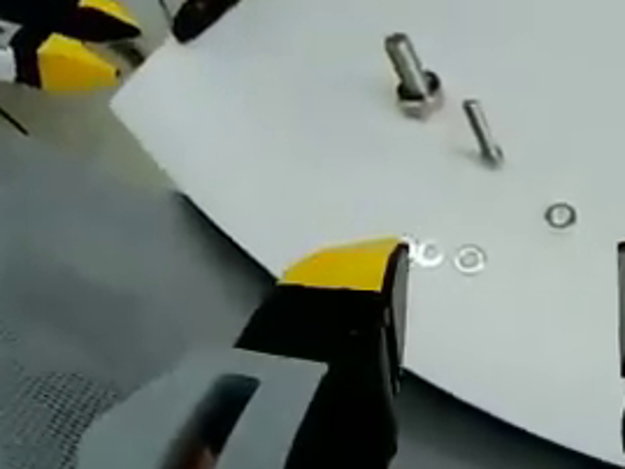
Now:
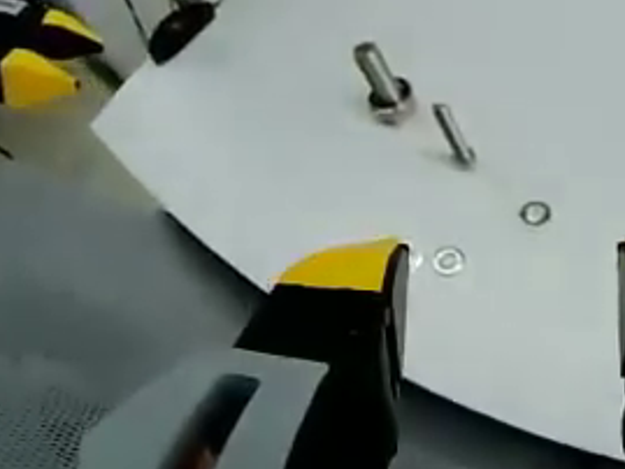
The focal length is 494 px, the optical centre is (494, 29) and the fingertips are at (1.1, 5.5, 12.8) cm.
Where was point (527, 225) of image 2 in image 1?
[551, 227]
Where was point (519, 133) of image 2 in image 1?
[542, 130]
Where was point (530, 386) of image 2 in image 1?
[536, 389]
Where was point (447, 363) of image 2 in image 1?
[455, 363]
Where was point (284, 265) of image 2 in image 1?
[287, 264]
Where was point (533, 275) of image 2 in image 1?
[552, 278]
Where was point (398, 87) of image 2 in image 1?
[427, 80]
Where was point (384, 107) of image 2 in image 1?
[411, 100]
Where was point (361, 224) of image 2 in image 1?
[383, 217]
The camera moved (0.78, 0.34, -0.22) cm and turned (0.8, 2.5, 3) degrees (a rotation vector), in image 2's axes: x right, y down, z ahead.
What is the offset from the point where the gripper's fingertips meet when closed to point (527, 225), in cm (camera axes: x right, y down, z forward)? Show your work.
Match in image 1: (551, 227)
Lens distortion: too large to triangulate
Estimated depth ≈ 28.4 cm
Right of the camera ≈ 2.0 cm
Down from the camera ≈ 11.9 cm
Offset = (right, down, depth) - fingertips = (2.0, 11.9, 28.4) - (1.1, 5.5, 12.8) = (0.9, 6.4, 15.6) cm
Between the fingers? no
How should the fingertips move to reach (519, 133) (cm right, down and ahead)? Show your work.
Match in image 1: (542, 130)
Lens distortion: small
With the camera's turn undone = (542, 130) rotated by (-0.8, -2.5, -3) degrees = (526, 135)
Disparity in x = 526 - 519 = 7 px, too small to triangulate
Estimated depth ≈ 33.9 cm
Right of the camera = (x - centre x) × depth / focal length = (519 - 494) × 33.9 / 494 = 1.7 cm
Down from the camera = (y - centre y) × depth / focal length = (133 - 29) × 33.9 / 494 = 7.1 cm
Offset = (right, down, depth) - fingertips = (1.7, 7.1, 33.9) - (1.1, 5.5, 12.8) = (0.6, 1.6, 21.1) cm
Between the fingers? no
